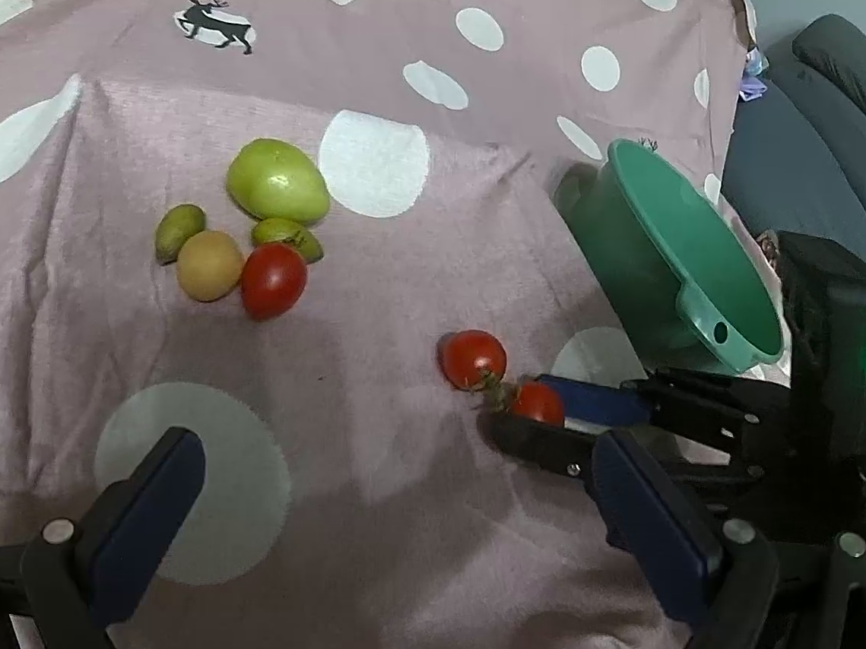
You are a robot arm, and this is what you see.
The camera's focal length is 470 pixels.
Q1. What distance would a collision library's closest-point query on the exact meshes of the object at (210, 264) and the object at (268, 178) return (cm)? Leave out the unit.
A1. 2.8

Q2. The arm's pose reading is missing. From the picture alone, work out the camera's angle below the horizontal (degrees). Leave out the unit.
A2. 45

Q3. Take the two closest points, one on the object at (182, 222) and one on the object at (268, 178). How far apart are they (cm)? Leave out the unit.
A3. 1.9

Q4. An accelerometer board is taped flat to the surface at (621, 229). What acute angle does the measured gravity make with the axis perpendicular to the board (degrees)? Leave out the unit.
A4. 78

